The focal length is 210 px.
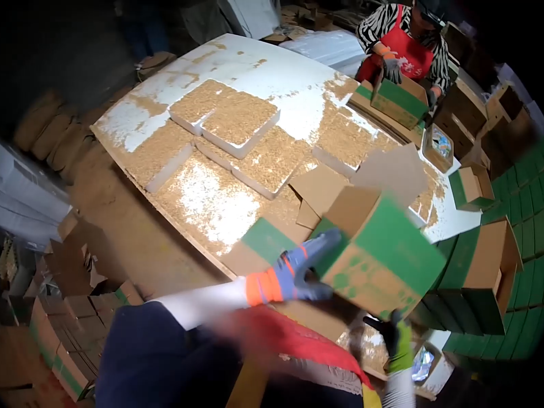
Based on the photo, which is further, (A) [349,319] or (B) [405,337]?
(A) [349,319]

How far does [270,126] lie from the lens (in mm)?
694

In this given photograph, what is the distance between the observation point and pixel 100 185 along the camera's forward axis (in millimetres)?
1401

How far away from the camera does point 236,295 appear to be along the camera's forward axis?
326mm

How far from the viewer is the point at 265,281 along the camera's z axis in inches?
13.77

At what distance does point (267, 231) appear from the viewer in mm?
619

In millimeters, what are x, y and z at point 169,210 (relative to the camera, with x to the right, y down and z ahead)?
(-355, 22, 661)

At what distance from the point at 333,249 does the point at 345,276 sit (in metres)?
0.05

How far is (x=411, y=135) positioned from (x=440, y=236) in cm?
48.9

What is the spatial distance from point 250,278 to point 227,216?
1.185 feet

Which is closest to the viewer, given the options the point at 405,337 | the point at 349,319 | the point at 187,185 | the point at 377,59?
the point at 405,337

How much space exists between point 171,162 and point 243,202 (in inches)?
11.99

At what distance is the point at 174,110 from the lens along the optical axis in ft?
2.15

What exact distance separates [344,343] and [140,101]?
1431mm

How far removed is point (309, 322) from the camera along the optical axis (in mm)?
528

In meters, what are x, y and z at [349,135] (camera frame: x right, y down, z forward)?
(0.310, -0.268, 0.752)

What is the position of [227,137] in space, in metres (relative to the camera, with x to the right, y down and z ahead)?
(-0.140, -0.213, 0.628)

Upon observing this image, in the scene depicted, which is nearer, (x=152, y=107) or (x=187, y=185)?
(x=187, y=185)

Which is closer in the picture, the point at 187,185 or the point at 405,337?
the point at 405,337

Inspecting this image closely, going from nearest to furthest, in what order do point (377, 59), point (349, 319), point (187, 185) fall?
1. point (349, 319)
2. point (187, 185)
3. point (377, 59)

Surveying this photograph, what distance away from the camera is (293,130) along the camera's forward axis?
829 mm

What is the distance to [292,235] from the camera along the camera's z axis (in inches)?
24.00

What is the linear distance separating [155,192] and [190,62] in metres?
0.92
